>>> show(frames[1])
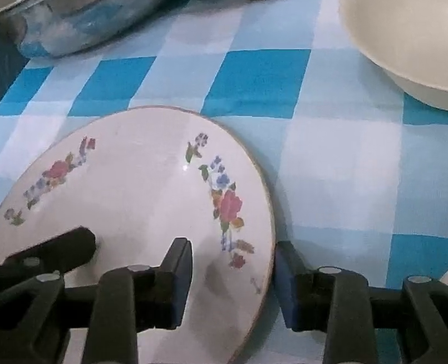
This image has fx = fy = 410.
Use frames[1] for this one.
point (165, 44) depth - 28.4 centimeters.
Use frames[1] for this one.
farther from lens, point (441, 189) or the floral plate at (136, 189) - The floral plate at (136, 189).
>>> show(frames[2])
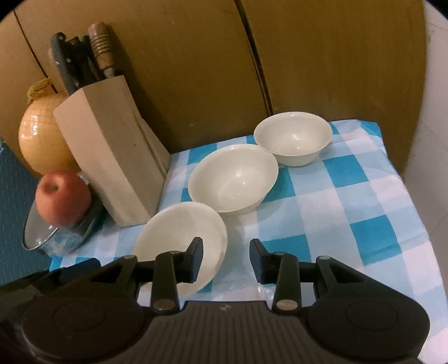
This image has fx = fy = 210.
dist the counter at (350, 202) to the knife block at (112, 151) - 30.6 centimeters.
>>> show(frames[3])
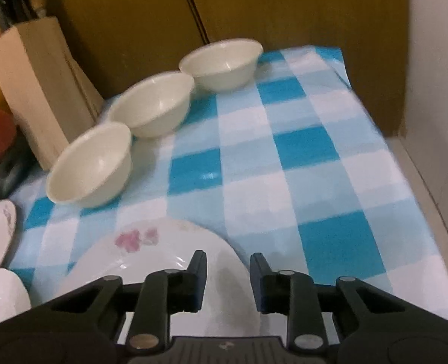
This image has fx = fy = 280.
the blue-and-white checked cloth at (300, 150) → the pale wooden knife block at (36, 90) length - 33.5 centimeters.
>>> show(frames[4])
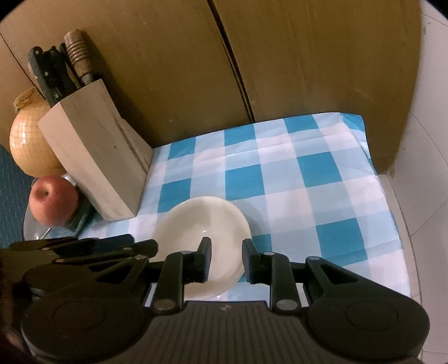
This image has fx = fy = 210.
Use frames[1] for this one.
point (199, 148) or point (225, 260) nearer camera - Point (225, 260).
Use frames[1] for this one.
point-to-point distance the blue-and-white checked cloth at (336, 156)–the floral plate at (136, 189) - 9.5 centimeters.
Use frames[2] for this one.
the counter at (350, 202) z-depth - 22.9 centimeters.
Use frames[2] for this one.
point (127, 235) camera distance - 30.2 centimeters.
